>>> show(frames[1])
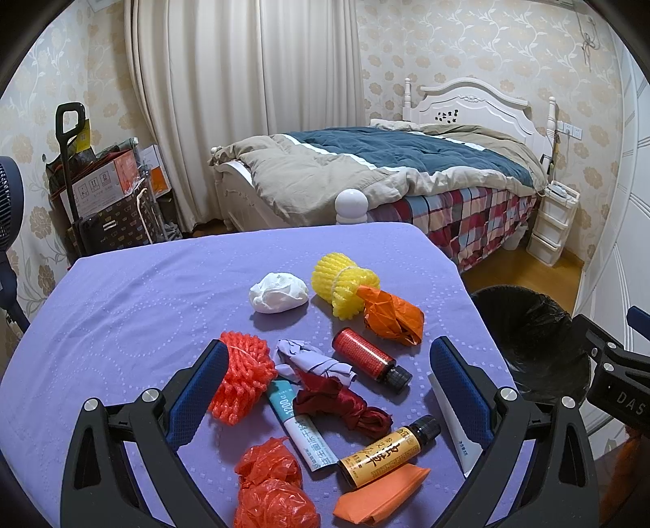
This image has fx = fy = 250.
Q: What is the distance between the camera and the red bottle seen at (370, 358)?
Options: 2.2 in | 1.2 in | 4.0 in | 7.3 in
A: 7.3 in
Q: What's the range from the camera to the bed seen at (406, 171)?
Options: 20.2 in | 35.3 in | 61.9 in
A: 20.2 in
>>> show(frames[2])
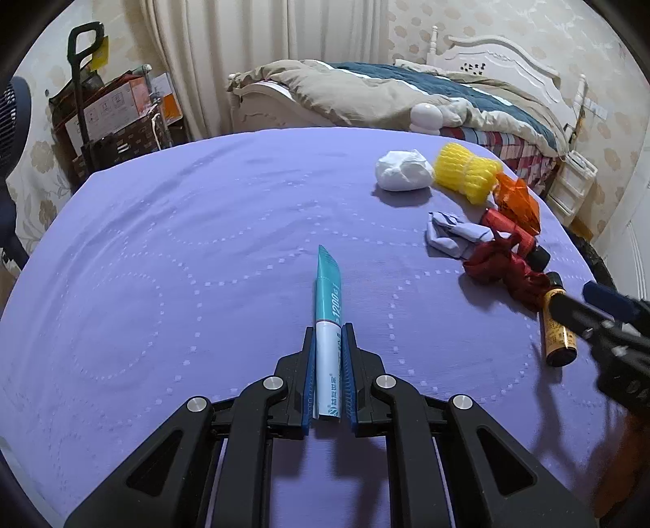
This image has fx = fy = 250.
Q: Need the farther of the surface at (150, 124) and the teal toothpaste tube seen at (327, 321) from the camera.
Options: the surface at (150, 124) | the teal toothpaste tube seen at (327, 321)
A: the surface at (150, 124)
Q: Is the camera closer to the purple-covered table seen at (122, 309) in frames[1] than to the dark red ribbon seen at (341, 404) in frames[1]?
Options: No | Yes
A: No
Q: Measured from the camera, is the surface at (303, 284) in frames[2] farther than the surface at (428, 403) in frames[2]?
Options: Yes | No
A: Yes
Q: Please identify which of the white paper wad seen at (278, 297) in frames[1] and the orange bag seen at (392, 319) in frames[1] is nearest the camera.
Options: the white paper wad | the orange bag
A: the orange bag
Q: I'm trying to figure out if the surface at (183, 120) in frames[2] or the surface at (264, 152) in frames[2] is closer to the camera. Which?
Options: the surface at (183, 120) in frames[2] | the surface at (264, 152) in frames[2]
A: the surface at (264, 152) in frames[2]
